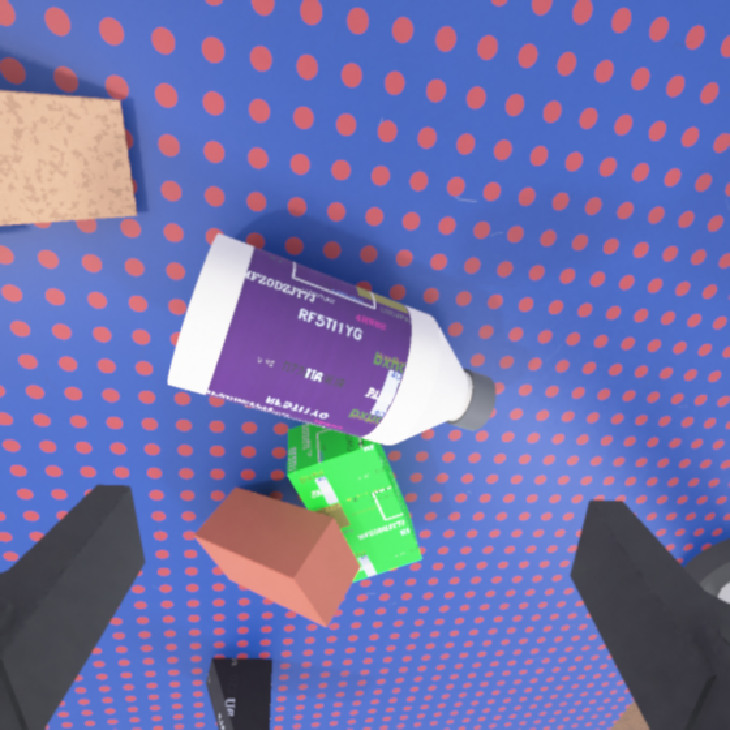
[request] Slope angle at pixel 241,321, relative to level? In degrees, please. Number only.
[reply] 28
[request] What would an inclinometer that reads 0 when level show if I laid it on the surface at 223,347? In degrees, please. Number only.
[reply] 8
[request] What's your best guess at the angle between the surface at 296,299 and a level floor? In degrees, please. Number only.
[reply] 55
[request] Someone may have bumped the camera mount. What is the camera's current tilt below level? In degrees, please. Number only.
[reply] 59
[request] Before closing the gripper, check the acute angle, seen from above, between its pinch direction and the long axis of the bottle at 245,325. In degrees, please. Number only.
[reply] 23
